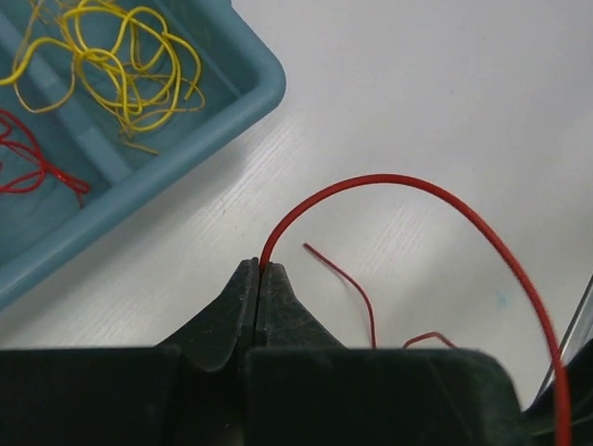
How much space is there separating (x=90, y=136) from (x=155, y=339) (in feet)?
0.527

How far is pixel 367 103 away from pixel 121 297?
0.295m

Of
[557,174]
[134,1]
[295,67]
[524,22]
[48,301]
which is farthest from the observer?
[524,22]

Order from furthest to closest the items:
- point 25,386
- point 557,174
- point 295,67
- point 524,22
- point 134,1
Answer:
point 524,22, point 557,174, point 295,67, point 134,1, point 25,386

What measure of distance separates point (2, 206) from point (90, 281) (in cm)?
8.5

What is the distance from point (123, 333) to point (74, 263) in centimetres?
6.7

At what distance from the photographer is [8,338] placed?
30.0 centimetres

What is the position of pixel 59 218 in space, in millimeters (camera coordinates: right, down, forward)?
(-183, -4, 318)

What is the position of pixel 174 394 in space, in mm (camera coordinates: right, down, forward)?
(-12, 16, 40)

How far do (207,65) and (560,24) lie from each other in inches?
18.34

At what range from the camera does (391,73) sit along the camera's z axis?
0.450m

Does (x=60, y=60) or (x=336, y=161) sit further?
(x=336, y=161)

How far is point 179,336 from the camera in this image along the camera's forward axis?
0.083m

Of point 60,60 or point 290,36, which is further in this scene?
point 290,36

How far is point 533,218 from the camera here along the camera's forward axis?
0.457 meters

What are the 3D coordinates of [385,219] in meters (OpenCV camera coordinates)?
(0.084, -0.004, 0.408)

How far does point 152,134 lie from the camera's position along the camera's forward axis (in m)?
0.355

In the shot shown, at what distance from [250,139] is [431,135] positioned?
0.192 meters

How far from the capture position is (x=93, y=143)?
0.297 metres

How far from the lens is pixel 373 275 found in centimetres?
39.1

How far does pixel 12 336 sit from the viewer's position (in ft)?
0.987

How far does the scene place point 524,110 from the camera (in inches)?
19.24

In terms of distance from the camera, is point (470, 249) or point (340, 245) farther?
point (470, 249)
